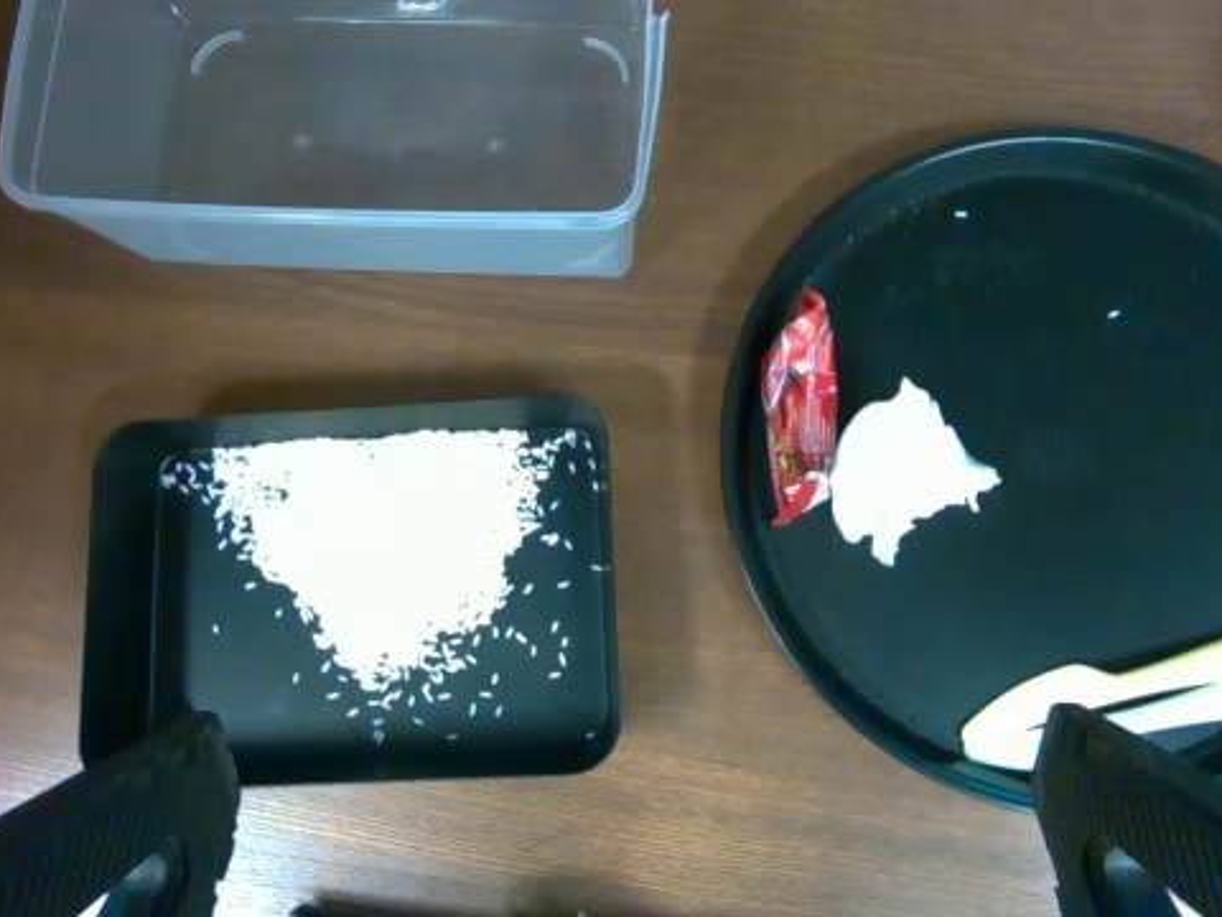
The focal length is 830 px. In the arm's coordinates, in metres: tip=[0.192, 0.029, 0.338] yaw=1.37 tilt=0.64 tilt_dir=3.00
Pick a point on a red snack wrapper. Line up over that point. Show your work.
Red snack wrapper: at (800, 365)
Where the gripper would land: (669, 645)
Offset right in the picture ≈ 0.067 m
Offset up in the picture ≈ 0.142 m
Picture right, in the arm's axes = (cos(yaw), sin(yaw)) = (cos(1.37), sin(1.37)) = (0.199, 0.980)
Picture up, in the arm's axes = (-sin(yaw), cos(yaw)) = (-0.980, 0.199)
Move = offset right × picture right + offset up × picture up = 0.067 × (0.199, 0.980) + 0.142 × (-0.980, 0.199) = (-0.126, 0.094) m
Goal = tip + move = (0.192, 0.029) + (-0.126, 0.094) = (0.066, 0.123) m
Distance to move = √((-0.126)² + 0.094²) = 0.157 m
Lined up to begin with (within 0.02 m)? 0.157 ≥ 0.02, so no
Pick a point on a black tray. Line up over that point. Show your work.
Black tray: at (189, 645)
Where the gripper would land: (669, 645)
Offset right in the picture ≈ -0.259 m
Offset up in the picture ≈ -0.003 m
Picture right, in the arm's axes = (cos(yaw), sin(yaw)) = (cos(1.37), sin(1.37)) = (0.199, 0.980)
Picture up, in the arm's axes = (-sin(yaw), cos(yaw)) = (-0.980, 0.199)
Move = offset right × picture right + offset up × picture up = -0.259 × (0.199, 0.980) + (-0.003) × (-0.980, 0.199) = (-0.049, -0.254) m
Goal = tip + move = (0.192, 0.029) + (-0.049, -0.254) = (0.143, -0.225) m
Distance to move = √((-0.049)² + (-0.254)²) = 0.259 m
Lined up to begin with (within 0.02 m)? 0.259 ≥ 0.02, so no
